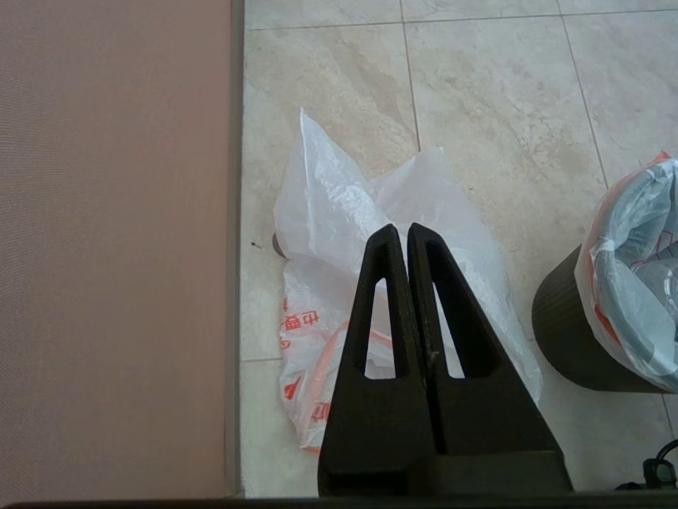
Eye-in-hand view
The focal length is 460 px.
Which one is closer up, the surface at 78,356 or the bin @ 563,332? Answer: Should be the surface at 78,356.
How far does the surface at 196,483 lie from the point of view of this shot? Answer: That's 48.7 centimetres.
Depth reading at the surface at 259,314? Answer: I'd estimate 68.2 centimetres.
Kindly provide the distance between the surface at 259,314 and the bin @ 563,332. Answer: About 41.9 centimetres apart.
